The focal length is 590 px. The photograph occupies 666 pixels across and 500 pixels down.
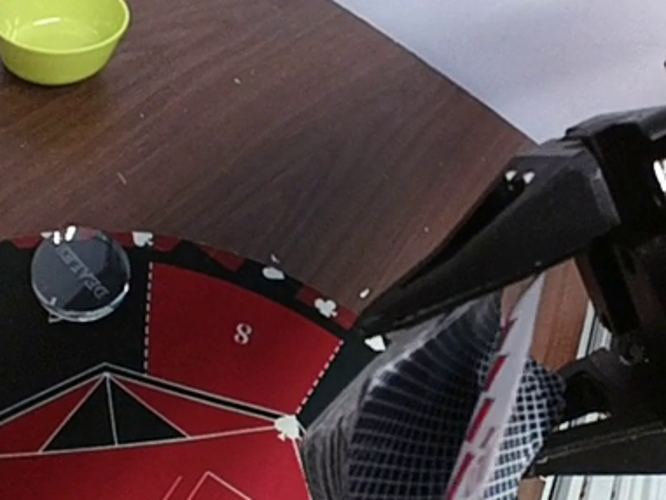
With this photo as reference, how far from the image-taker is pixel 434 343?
0.441 ft

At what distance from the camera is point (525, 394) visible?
164 mm

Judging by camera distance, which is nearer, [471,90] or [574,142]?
[574,142]

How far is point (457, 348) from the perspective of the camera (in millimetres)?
141

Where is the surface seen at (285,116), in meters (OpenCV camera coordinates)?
(-0.043, -0.118, 0.512)

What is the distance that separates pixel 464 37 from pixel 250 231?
0.440 meters

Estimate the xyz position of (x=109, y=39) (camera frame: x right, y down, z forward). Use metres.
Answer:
(-0.171, -0.156, 0.404)

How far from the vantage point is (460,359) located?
0.462 ft

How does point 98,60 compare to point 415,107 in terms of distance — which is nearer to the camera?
point 98,60

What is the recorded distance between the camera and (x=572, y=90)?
26.10 inches

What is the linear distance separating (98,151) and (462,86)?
490 millimetres

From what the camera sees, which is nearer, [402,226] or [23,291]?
[23,291]

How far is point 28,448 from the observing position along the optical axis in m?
0.266

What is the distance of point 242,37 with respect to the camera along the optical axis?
56.3cm

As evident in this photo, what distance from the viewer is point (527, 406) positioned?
0.162 metres

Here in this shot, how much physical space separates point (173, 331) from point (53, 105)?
212 mm
